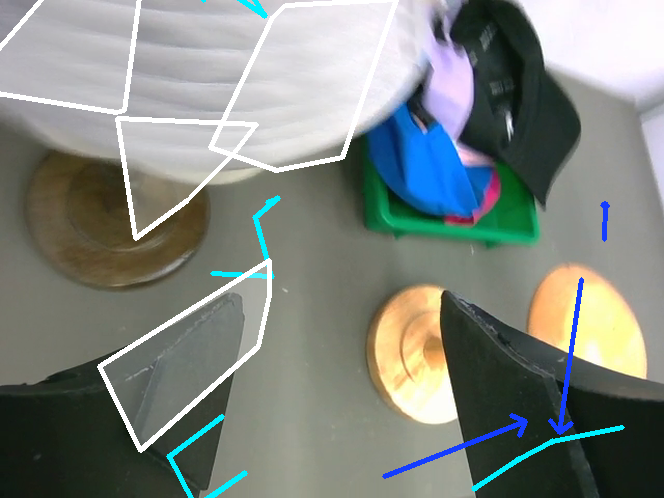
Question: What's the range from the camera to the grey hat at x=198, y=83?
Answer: 3.8 in.

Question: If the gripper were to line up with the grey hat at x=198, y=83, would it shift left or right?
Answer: Left.

